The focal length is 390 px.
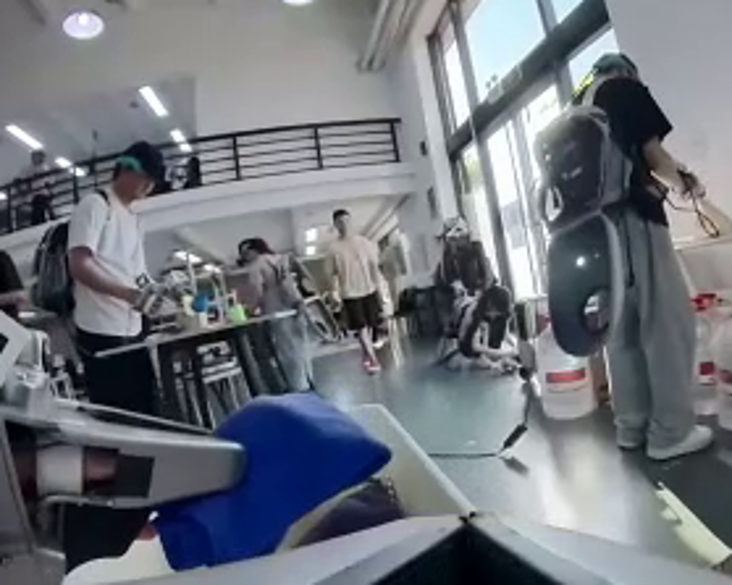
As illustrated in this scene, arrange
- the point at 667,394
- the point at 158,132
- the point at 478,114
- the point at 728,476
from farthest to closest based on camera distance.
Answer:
1. the point at 158,132
2. the point at 478,114
3. the point at 667,394
4. the point at 728,476

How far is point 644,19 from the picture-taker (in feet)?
5.49

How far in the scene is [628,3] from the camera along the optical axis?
1744 mm

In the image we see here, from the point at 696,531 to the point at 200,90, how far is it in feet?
23.77

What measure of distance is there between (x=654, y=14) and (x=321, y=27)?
571.8 centimetres

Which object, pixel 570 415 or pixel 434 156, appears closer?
pixel 570 415

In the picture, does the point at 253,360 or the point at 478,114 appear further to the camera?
the point at 478,114

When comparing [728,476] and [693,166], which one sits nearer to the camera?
[728,476]

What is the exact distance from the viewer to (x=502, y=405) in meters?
2.08

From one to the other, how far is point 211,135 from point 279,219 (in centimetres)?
164.8

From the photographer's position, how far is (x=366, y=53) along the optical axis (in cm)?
601.3

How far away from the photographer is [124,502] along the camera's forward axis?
160 mm

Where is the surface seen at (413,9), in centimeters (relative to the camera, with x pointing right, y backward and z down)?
(46.4, -488.6, -389.4)

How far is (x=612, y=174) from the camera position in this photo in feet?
3.40

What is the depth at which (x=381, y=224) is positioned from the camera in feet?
21.74

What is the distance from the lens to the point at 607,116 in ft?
3.47

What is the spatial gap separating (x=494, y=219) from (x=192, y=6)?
586.3 cm

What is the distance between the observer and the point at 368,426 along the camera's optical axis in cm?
43.8

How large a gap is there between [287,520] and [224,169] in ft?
21.22

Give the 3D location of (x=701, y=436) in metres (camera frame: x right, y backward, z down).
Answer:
(1.142, -1.000, 0.501)

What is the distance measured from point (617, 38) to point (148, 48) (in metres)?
6.63

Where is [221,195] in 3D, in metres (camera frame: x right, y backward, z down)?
(-2.090, -5.759, -1.385)

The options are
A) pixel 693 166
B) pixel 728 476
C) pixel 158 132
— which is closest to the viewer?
pixel 728 476
